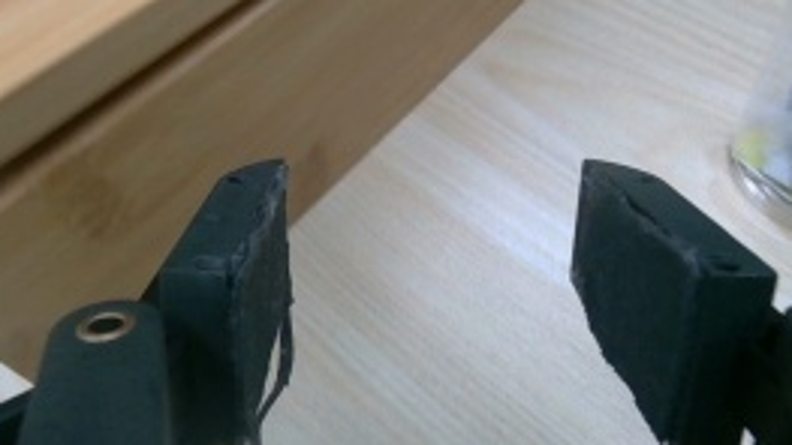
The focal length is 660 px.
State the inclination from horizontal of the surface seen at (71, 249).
90°.
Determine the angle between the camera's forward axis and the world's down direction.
32°.
